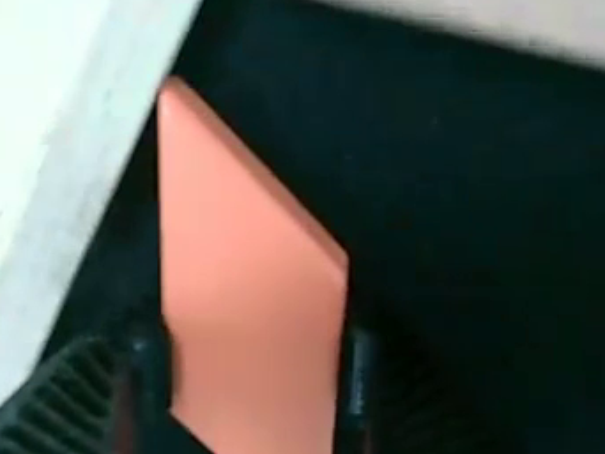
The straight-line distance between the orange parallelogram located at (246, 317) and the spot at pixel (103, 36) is 43 mm.
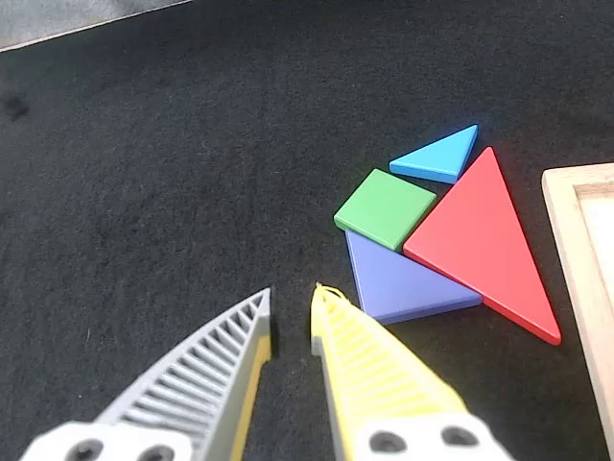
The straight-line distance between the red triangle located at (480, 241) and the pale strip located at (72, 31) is 414 mm.
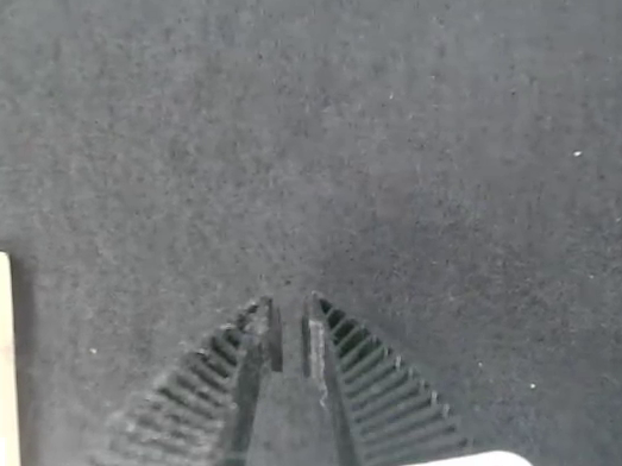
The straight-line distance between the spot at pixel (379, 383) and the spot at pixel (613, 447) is 89 mm.
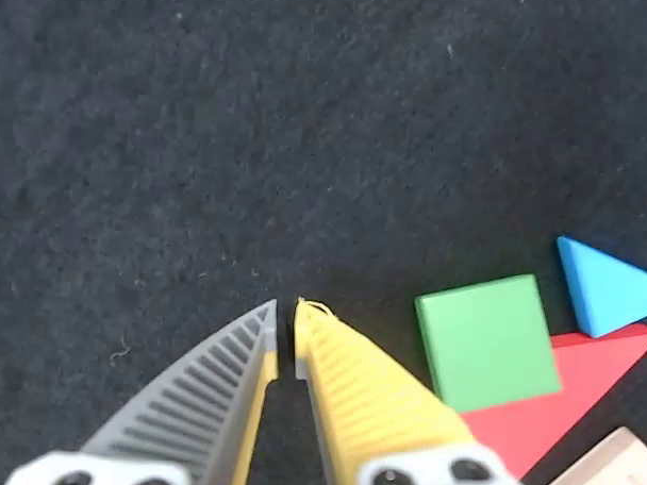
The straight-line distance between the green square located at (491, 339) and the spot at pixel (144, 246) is 102 mm.
